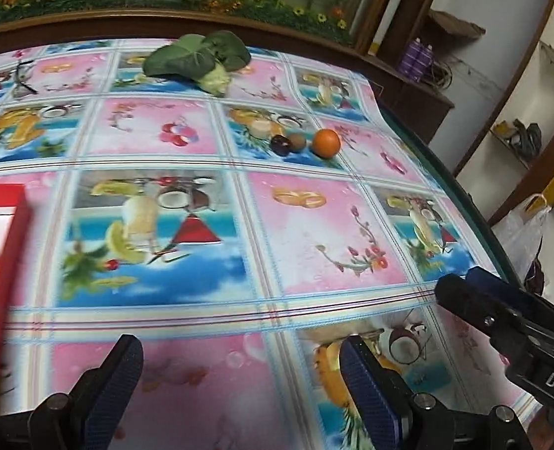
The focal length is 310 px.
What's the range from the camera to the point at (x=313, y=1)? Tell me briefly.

Roughly 104.8 centimeters.

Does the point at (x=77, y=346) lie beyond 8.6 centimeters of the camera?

yes

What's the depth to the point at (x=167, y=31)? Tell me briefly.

90.3 centimeters.

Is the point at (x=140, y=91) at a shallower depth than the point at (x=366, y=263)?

no

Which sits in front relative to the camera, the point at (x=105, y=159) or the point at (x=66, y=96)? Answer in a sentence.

The point at (x=105, y=159) is closer.

